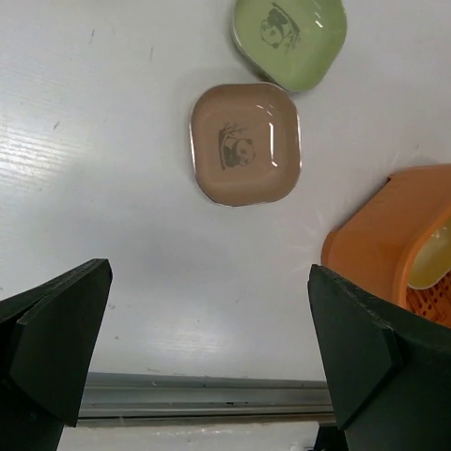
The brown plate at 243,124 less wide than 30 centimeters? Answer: Yes
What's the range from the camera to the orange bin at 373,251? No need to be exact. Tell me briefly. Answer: Close to 44 centimeters.
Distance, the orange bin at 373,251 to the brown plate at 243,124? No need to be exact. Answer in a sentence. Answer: The distance is about 22 centimeters.
